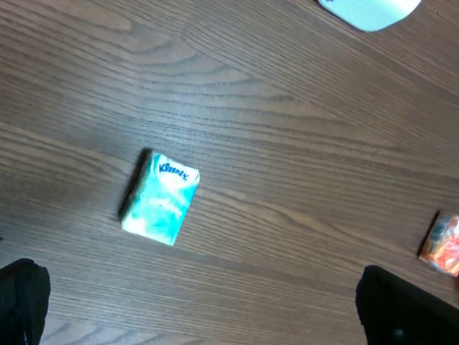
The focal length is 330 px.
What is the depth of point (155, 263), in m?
0.332
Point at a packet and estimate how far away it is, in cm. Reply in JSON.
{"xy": [452, 237], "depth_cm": 43.8}
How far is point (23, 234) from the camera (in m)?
0.290
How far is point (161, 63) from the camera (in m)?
0.314
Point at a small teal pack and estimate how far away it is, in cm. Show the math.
Pixel: (158, 204)
Edge pixels: (144, 236), (176, 162)
Size in pixels = sqrt((176 - 144)**2 + (236 - 162)**2) = 81 px
Real size ~ 7.2 cm
Depth = focal length * real size / size in pixels = 330 * 7.2 / 81 = 29.3 cm
